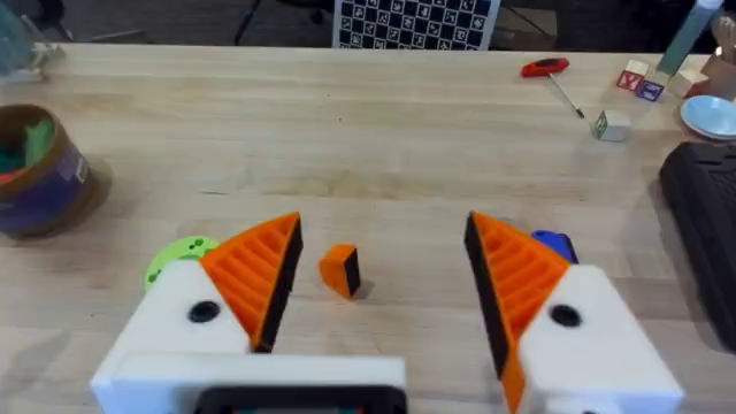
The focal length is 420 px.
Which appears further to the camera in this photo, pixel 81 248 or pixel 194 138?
pixel 194 138

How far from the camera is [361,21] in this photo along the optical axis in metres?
1.67

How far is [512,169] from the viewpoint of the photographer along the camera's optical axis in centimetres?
55.1

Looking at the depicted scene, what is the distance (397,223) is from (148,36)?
2.51 meters

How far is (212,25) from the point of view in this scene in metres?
2.47

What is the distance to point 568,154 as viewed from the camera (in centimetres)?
56.5

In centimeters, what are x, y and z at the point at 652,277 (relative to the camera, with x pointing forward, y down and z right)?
(45.7, 8.3, 30.4)

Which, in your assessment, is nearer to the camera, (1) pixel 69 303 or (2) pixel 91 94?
(1) pixel 69 303

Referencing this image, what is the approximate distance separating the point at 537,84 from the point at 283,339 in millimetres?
521

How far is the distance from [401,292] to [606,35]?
7.538ft

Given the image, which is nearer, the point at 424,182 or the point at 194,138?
the point at 424,182

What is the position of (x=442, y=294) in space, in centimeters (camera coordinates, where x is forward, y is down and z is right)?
(45.1, 10.1, 7.4)

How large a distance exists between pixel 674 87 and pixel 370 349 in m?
0.58

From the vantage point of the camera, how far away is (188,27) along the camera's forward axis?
247.2cm

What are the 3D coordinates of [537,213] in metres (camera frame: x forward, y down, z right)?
(0.510, 0.015, 0.199)

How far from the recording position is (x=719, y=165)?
469 mm

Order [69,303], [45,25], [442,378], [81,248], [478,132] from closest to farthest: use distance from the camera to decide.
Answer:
[442,378] → [69,303] → [81,248] → [478,132] → [45,25]

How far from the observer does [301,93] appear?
65.0cm

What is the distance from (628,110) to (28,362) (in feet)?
2.61

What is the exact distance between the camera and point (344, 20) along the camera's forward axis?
5.551 ft

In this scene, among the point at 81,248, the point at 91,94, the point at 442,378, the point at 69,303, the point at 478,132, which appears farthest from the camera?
the point at 91,94

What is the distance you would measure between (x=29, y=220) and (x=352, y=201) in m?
0.37

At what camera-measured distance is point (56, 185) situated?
18.69 inches
